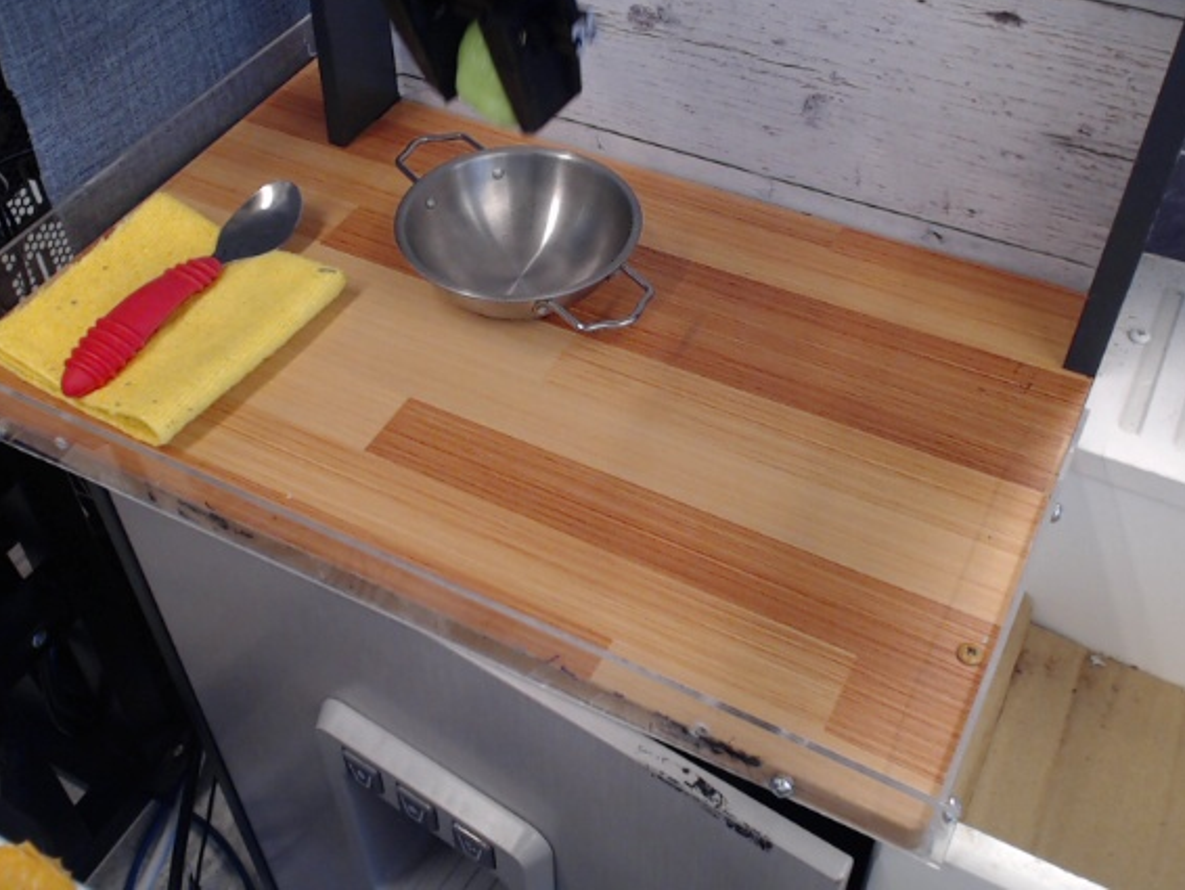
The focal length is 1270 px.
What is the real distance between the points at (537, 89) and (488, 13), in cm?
2.8
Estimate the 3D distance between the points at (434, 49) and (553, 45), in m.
0.065
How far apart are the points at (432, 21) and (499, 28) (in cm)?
5.5
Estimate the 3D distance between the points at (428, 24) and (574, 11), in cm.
7.1
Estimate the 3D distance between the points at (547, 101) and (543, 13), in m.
0.041
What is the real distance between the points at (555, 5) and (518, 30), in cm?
1.6
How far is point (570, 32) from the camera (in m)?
0.386
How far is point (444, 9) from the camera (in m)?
0.444
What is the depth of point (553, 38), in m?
0.394
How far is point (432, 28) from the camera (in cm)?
44.0
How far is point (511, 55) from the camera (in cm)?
39.9
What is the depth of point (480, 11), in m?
0.413
